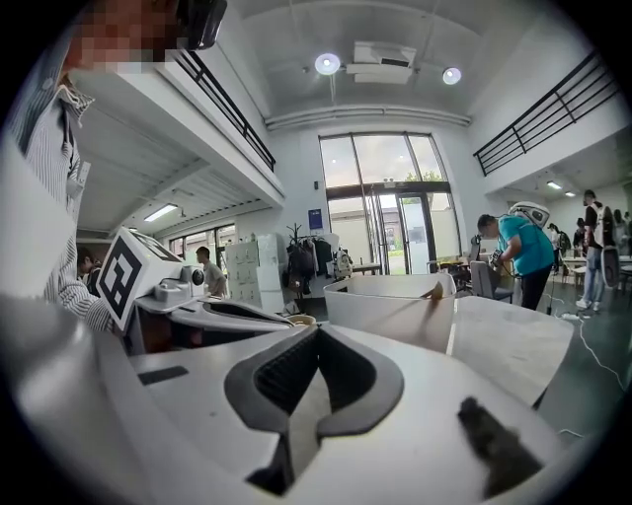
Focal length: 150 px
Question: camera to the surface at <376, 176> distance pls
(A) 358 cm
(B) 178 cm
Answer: (A) 358 cm

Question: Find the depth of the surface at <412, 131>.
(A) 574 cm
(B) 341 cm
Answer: (B) 341 cm

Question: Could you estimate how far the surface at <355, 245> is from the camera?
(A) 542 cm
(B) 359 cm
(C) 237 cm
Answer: (B) 359 cm

